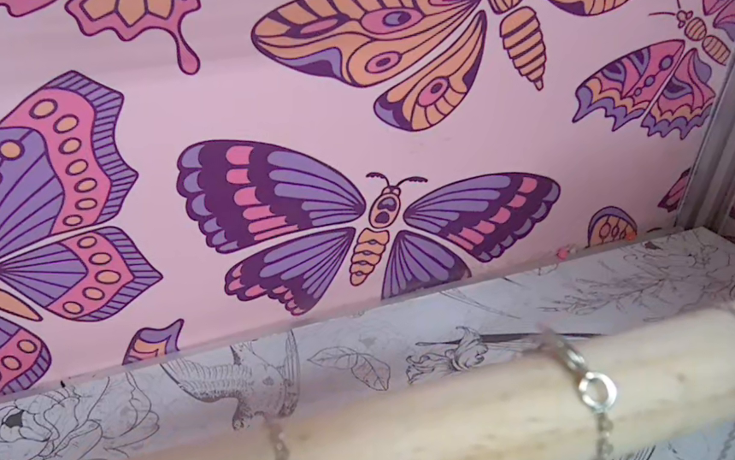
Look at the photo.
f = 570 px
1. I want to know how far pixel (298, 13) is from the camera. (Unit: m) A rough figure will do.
Roughly 0.41 meters.
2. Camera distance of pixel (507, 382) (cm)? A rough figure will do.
Roughly 9 centimeters.
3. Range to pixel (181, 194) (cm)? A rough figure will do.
Roughly 42 centimeters.
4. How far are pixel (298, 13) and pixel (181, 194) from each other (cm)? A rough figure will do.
Roughly 15 centimeters.
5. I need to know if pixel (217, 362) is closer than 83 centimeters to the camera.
Yes.
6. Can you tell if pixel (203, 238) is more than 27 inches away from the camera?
No.
